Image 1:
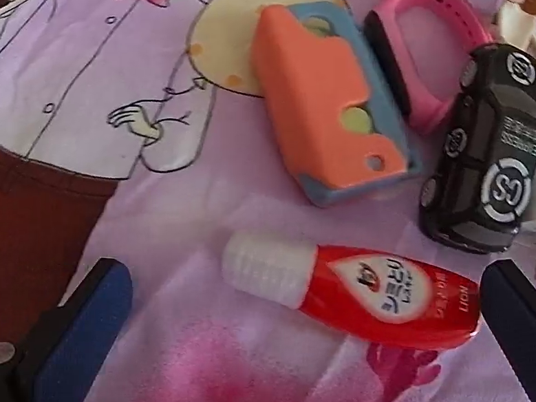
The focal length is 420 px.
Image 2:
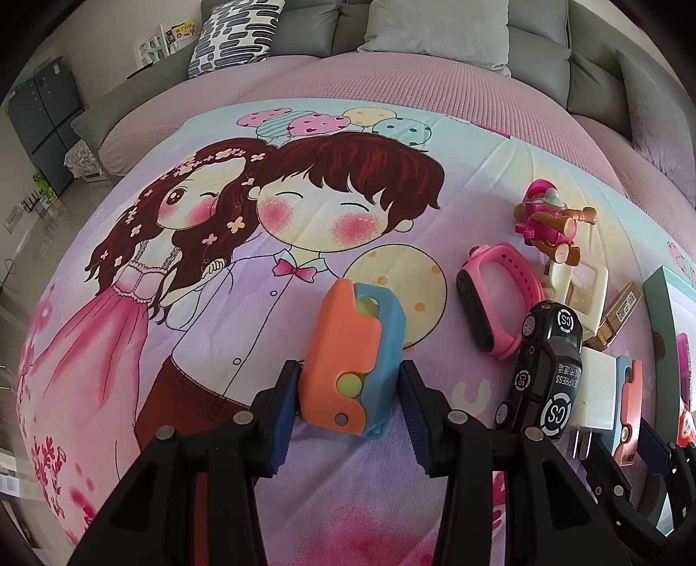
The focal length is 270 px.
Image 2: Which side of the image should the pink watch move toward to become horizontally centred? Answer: left
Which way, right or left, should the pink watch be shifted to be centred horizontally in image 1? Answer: left
